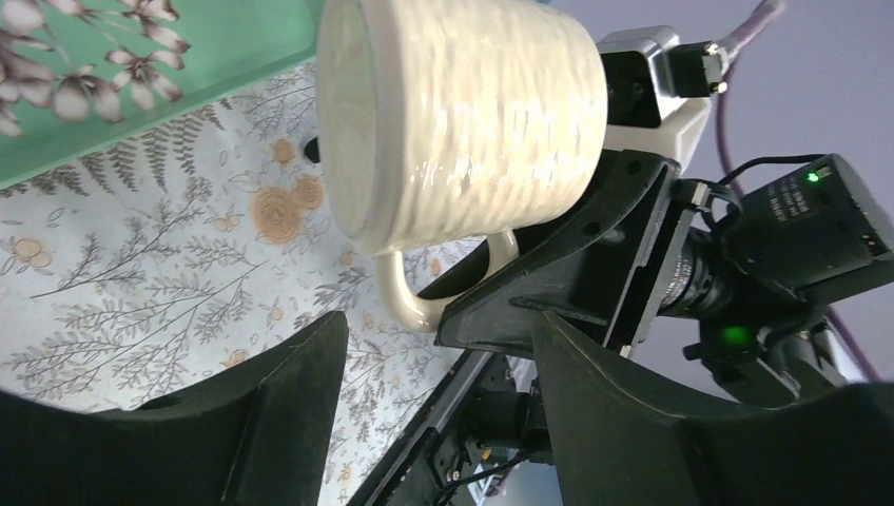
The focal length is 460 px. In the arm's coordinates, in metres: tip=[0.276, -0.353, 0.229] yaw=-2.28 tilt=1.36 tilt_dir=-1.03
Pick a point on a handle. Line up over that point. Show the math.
Handle: at (418, 311)
Spot straight below the gripper: (141, 353)
Error right in the picture ≈ 0.021 m
Error up in the picture ≈ 0.008 m
Picture right, in the arm's axes = (cos(yaw), sin(yaw)) = (cos(-2.28), sin(-2.28)) = (-0.651, -0.759)
Picture up, in the arm's axes = (-sin(yaw), cos(yaw)) = (0.759, -0.651)
Move = error right * picture right + error up * picture up = 0.021 * (-0.651, -0.759) + 0.008 * (0.759, -0.651) = (-0.008, -0.021) m
Target = tip + move = (0.276, -0.353) + (-0.008, -0.021) = (0.268, -0.374) m
Length of the move = sqrt((-0.008)^2 + (-0.021)^2) = 0.022 m
Lined up before the move (within 0.02 m)? 0.022 >= 0.02, so no
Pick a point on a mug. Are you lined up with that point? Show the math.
Mug: at (464, 97)
Spot straight below the gripper: (141, 353)
Error right in the picture ≈ -0.030 m (measured in the arm's xy plane; from this camera angle, the point appears right of the landing spot)
Error up in the picture ≈ 0.053 m
Picture right, in the arm's axes = (cos(yaw), sin(yaw)) = (cos(-2.28), sin(-2.28)) = (-0.651, -0.759)
Picture up, in the arm's axes = (-sin(yaw), cos(yaw)) = (0.759, -0.651)
Move = error right * picture right + error up * picture up = -0.030 * (-0.651, -0.759) + 0.053 * (0.759, -0.651) = (0.060, -0.012) m
Target = tip + move = (0.276, -0.353) + (0.060, -0.012) = (0.336, -0.365) m
Length of the move = sqrt(0.060^2 + (-0.012)^2) = 0.061 m
Lined up (within 0.02 m)? 0.061 >= 0.02, so no
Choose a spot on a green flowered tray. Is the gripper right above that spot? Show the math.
Green flowered tray: at (113, 63)
Spot straight below the gripper: (141, 353)
Error right in the picture ≈ -0.052 m
Error up in the picture ≈ 0.166 m
Picture right, in the arm's axes = (cos(yaw), sin(yaw)) = (cos(-2.28), sin(-2.28)) = (-0.651, -0.759)
Picture up, in the arm's axes = (-sin(yaw), cos(yaw)) = (0.759, -0.651)
Move = error right * picture right + error up * picture up = -0.052 * (-0.651, -0.759) + 0.166 * (0.759, -0.651) = (0.160, -0.069) m
Target = tip + move = (0.276, -0.353) + (0.160, -0.069) = (0.436, -0.422) m
Length of the move = sqrt(0.160^2 + (-0.069)^2) = 0.174 m
Lined up (within 0.02 m)? 0.174 >= 0.02, so no
